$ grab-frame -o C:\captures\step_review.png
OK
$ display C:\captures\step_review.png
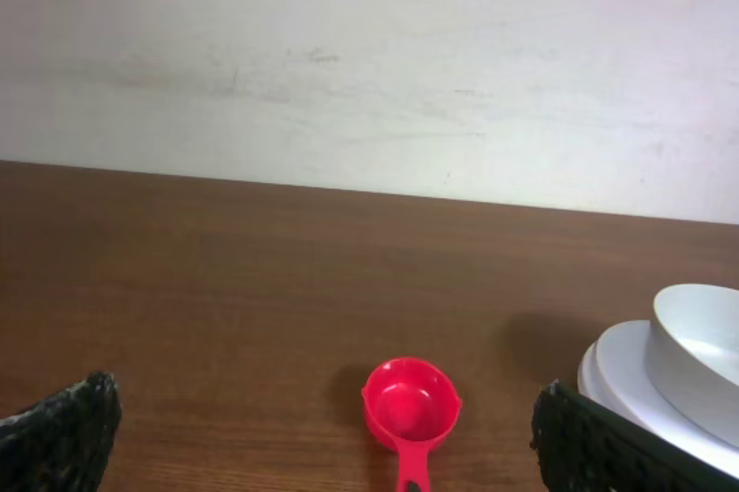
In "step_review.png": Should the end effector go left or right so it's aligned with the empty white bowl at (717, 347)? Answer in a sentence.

The lateral correction needed for the empty white bowl at (717, 347) is to the right.

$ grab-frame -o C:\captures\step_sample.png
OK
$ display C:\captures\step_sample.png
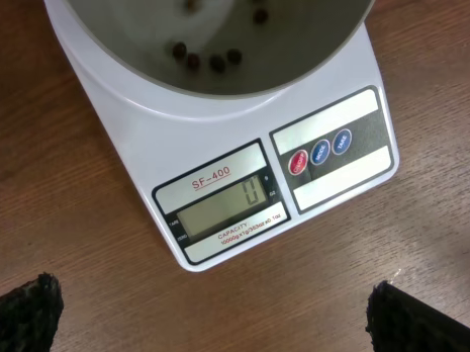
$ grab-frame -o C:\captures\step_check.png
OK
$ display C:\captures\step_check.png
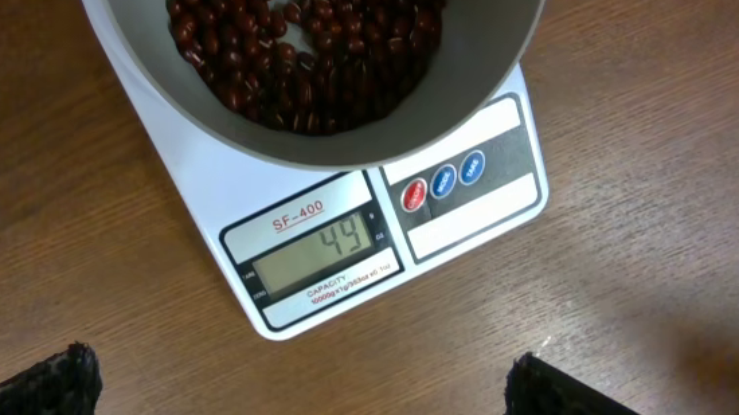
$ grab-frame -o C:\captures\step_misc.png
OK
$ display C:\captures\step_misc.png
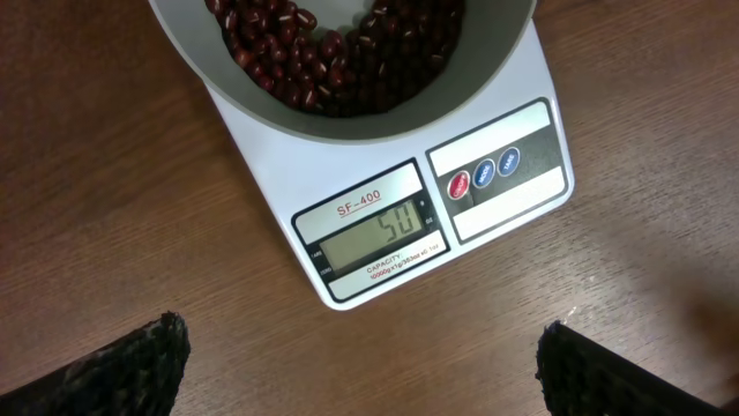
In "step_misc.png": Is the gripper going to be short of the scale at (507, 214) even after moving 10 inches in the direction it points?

Nope.

